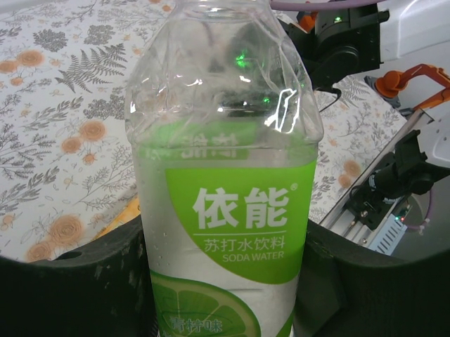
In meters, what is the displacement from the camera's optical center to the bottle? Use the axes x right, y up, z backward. [0.000, 0.011, -0.070]
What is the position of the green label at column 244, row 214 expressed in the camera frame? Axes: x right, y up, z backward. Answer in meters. [0.006, -0.012, -0.074]
